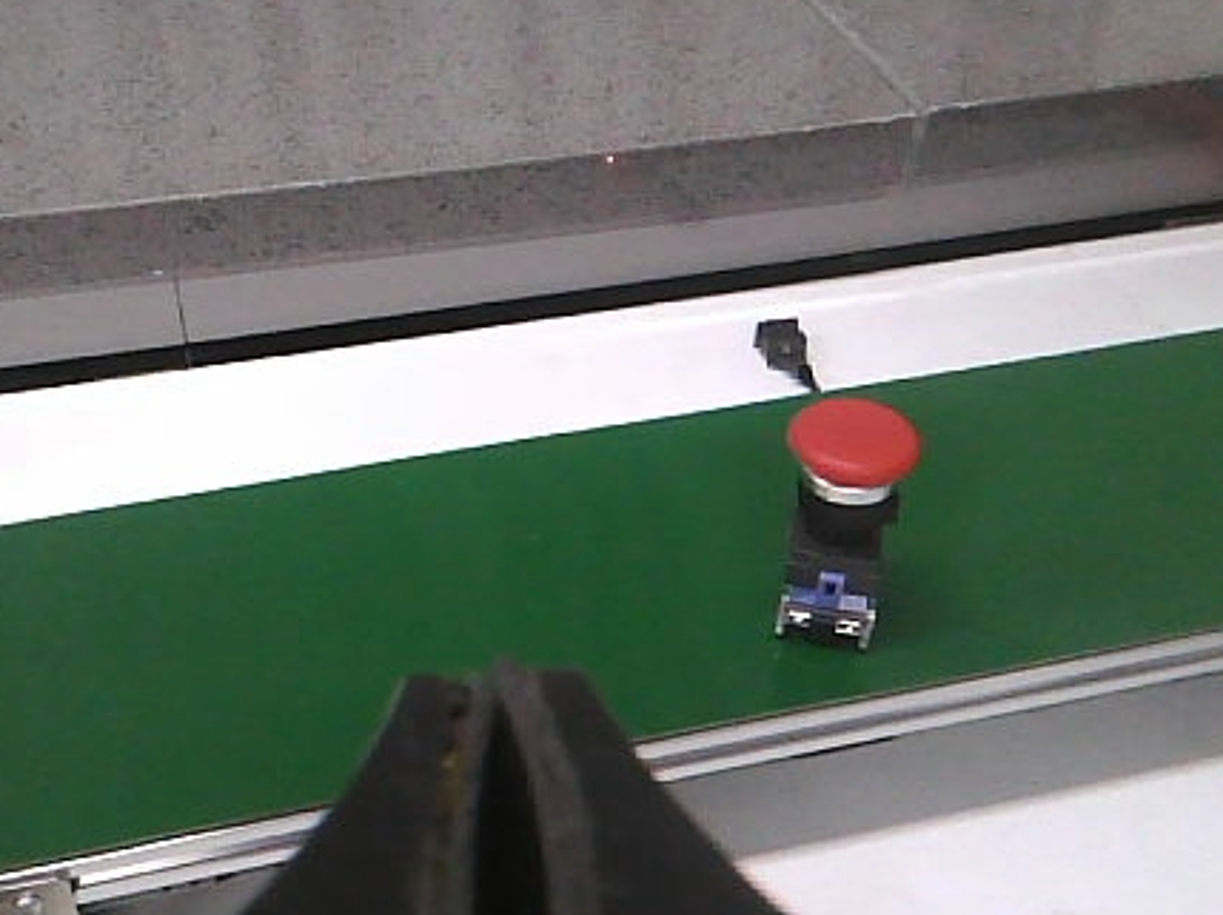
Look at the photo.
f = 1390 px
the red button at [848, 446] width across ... 1.5 inches
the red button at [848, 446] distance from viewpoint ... 16.4 inches
